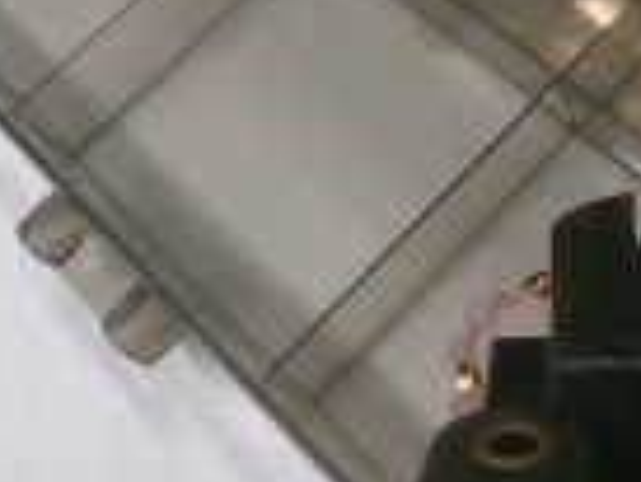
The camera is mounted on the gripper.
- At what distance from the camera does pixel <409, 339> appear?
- 17 centimeters.
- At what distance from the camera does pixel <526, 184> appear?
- 17 centimeters.
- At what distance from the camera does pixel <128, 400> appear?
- 18 centimeters.
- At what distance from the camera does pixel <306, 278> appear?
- 18 centimeters.
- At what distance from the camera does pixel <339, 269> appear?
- 18 centimeters.
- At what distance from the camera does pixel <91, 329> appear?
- 19 centimeters.
